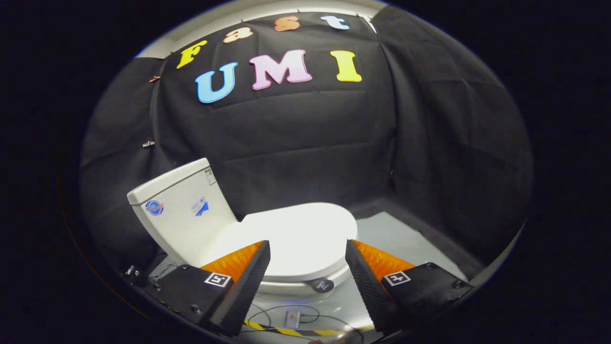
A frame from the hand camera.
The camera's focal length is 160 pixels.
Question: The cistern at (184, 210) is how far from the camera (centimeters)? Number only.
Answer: 34.3

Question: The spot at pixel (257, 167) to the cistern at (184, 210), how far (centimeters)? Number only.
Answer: 62.7

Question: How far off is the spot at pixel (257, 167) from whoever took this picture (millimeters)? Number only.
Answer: 940

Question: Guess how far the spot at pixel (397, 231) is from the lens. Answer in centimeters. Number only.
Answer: 80.8

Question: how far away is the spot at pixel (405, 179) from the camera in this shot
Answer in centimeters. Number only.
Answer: 96.4

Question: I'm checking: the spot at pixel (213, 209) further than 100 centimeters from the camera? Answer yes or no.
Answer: No

